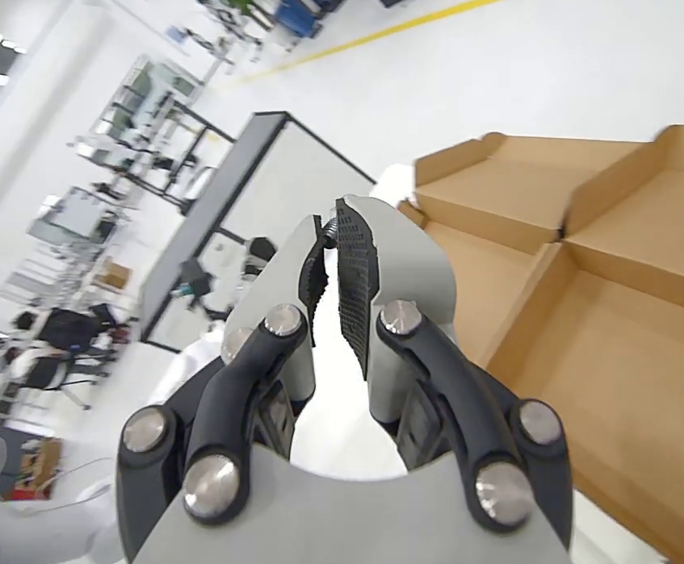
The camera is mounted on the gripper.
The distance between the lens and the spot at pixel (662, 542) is thirteen inches.
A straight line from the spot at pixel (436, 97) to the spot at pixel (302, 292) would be ninety-six inches long.
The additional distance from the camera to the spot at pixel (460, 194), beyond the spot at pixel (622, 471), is ten inches.
